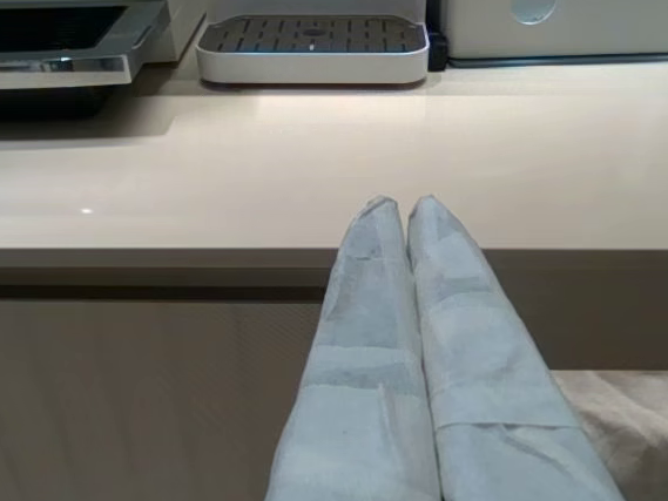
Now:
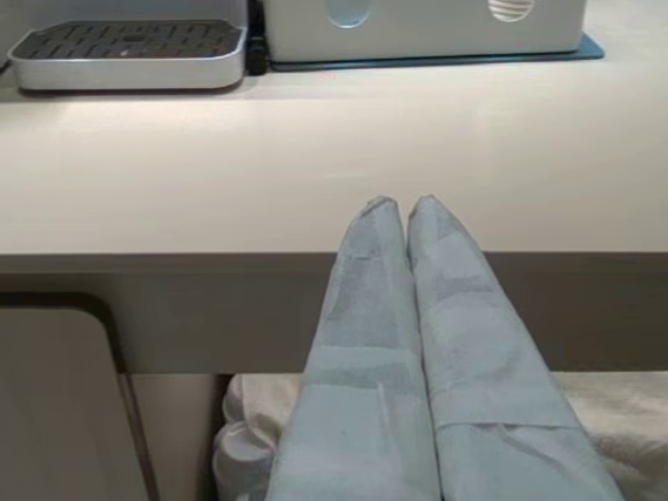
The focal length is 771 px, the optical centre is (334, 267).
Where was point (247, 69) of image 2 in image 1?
[429, 65]
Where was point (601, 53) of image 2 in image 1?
out of view
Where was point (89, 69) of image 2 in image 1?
[280, 64]
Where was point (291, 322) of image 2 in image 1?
[537, 320]
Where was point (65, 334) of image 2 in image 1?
[308, 331]
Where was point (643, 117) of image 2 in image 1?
out of view
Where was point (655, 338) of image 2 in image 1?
out of view
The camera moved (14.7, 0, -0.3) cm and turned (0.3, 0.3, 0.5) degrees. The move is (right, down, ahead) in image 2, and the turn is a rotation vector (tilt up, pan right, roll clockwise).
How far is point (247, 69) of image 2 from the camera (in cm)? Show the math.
Match in image 1: (429, 65)
Lens distortion: small
Corrected for the turn = (429, 65) rotated by (-0.3, -0.3, -0.5) degrees = (423, 69)
Disparity in x = 423 − 247 = 176 px
Pixels from centre = 423 − 334 = 89 px
Depth = (focal length × move right − pixels from centre × move ahead) / disparity = (771 × 14.7 − 89 × (-0.3)) / 176 = (11333.7 − (-26.7)) / 176 = 11360.4 / 176 = 64.5 cm
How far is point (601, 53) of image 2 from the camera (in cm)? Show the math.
Match in image 1: out of view, so can't triangulate
Depth by eye ≈ 68.2 cm
